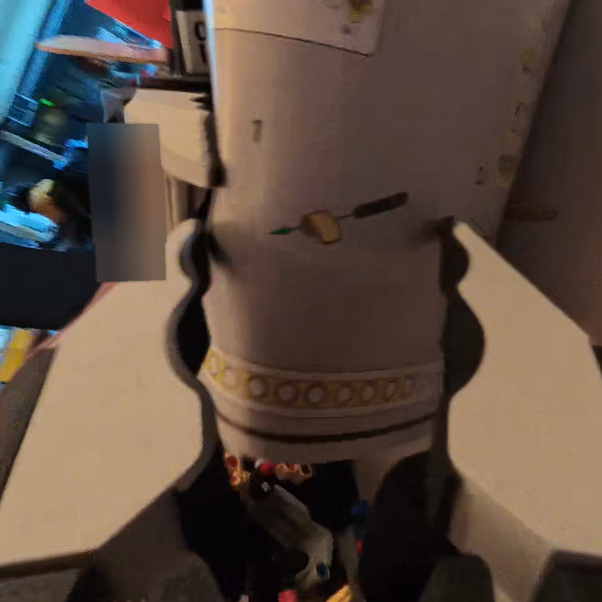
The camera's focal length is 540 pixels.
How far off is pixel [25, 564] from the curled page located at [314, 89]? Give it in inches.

About 3.9 inches

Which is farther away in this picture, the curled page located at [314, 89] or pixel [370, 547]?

Pixel [370, 547]

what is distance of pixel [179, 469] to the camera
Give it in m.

About 0.073 meters

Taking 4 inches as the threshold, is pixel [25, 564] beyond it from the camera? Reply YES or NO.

NO

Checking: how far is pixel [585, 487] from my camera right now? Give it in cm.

About 6.7 centimeters

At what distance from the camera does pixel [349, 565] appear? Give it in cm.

About 22.6 centimeters

